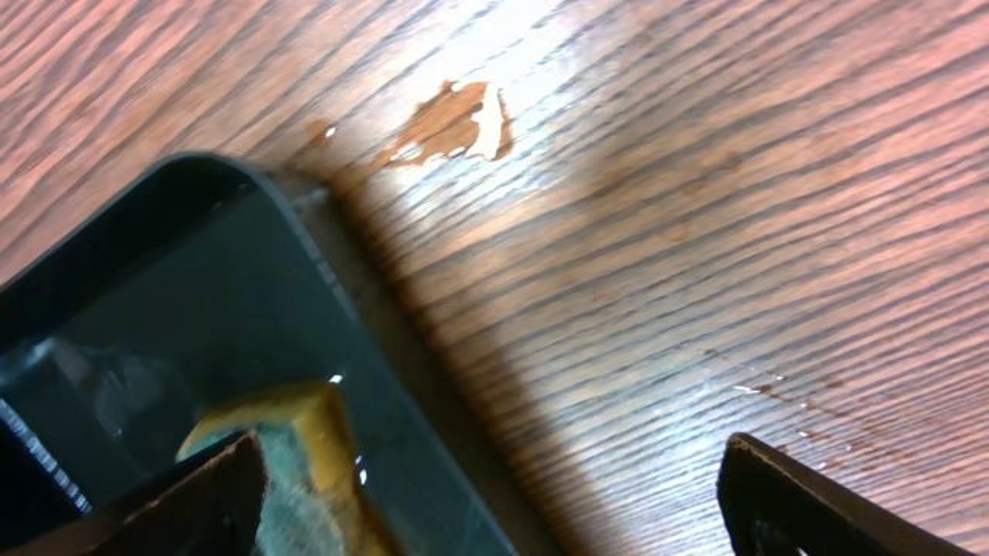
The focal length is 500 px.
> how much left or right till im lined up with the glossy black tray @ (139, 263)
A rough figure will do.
12 centimetres left
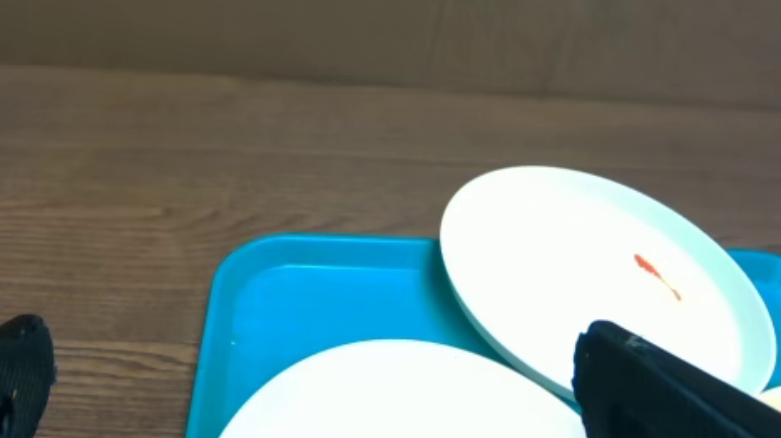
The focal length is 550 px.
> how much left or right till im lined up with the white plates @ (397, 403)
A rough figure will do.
4 centimetres right
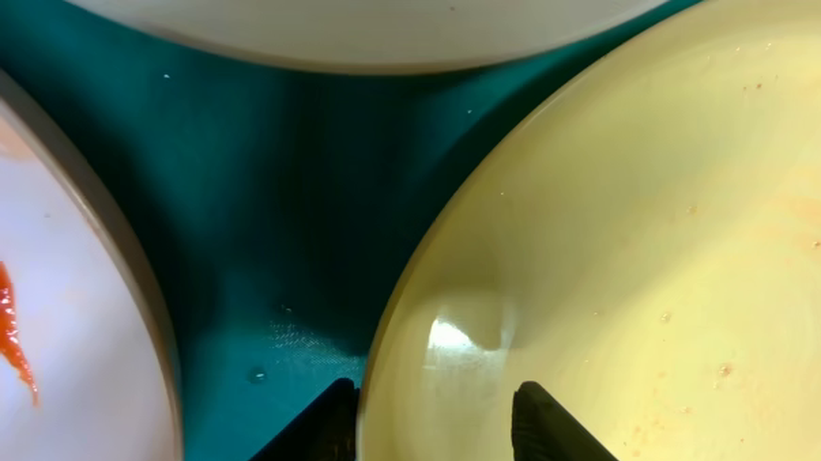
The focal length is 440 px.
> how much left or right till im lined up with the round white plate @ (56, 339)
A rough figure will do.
8 centimetres left
